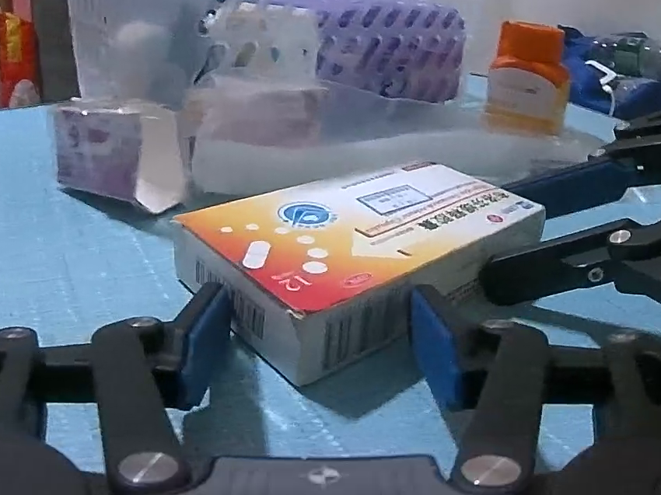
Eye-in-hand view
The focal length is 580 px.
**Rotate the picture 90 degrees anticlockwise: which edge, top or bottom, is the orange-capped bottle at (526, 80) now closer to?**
top

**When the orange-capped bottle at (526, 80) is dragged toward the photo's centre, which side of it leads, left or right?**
left

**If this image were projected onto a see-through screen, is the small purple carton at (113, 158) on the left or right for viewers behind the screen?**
right

